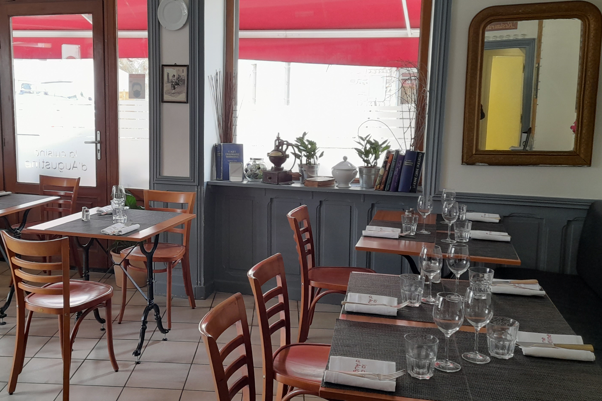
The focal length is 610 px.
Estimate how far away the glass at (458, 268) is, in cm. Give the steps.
Edges: (458, 242), (458, 293)
Physical size ≈ 17.8 cm
Size in the image = 293 − 242 = 51 px
Distance = focal length × physical size / size in the image = 610 × 17.8 / 51 = 212.9 cm
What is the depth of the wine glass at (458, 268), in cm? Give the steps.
Edges: (457, 242), (457, 293)
Physical size ≈ 17.9 cm
Size in the image = 293 − 242 = 51 px
Distance = focal length × physical size / size in the image = 610 × 17.9 / 51 = 214.1 cm
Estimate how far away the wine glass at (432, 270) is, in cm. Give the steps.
Edges: (430, 244), (430, 304)
Physical size ≈ 21.3 cm
Size in the image = 304 − 244 = 60 px
Distance = focal length × physical size / size in the image = 610 × 21.3 / 60 = 216.6 cm
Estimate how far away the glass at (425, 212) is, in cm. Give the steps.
Edges: (424, 192), (424, 234)
Physical size ≈ 22.0 cm
Size in the image = 234 − 192 = 42 px
Distance = focal length × physical size / size in the image = 610 × 22.0 / 42 = 319.5 cm
